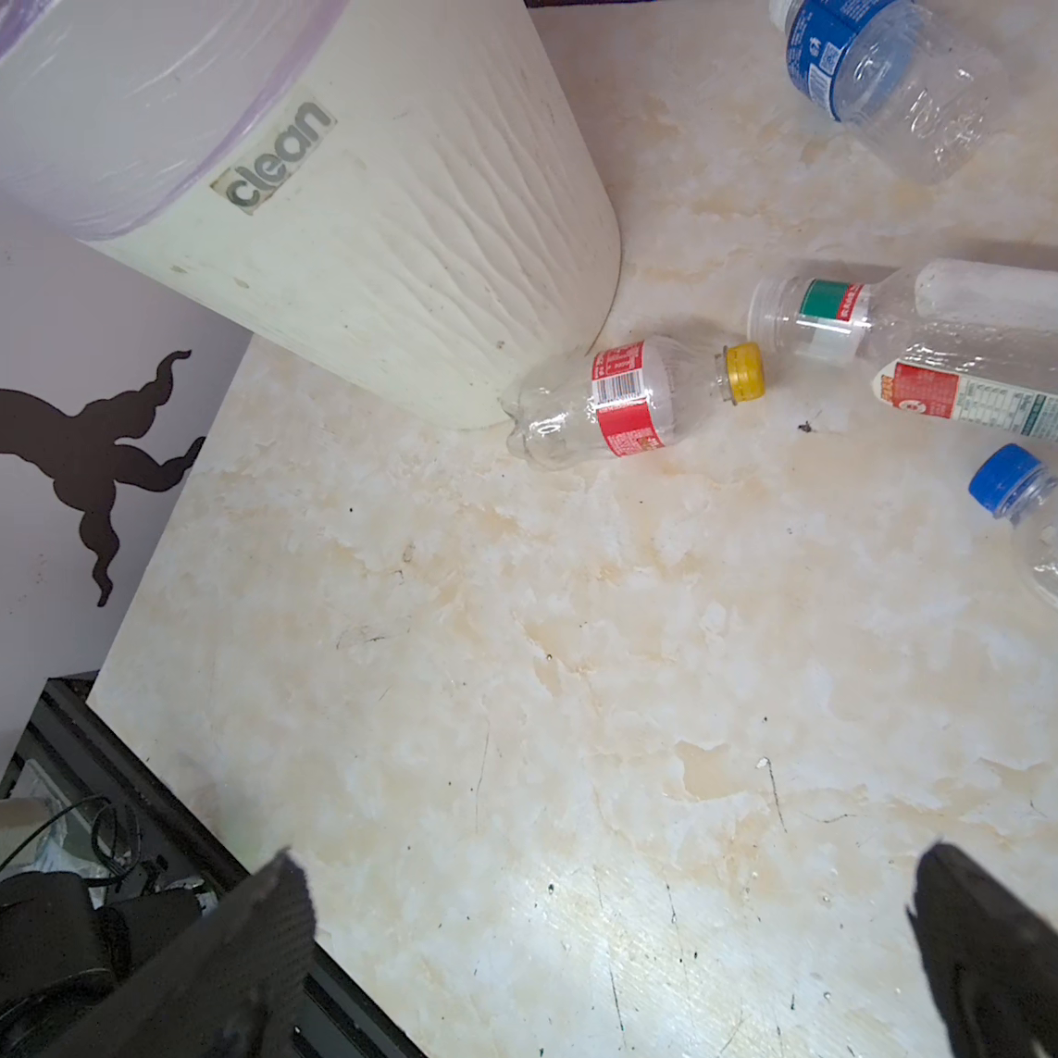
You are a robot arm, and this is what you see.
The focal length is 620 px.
camera range to the white red-labelled bottle at pixel (620, 403) ... 0.36 m
the white red-labelled bottle at pixel (620, 403) major axis length ... 0.15 m
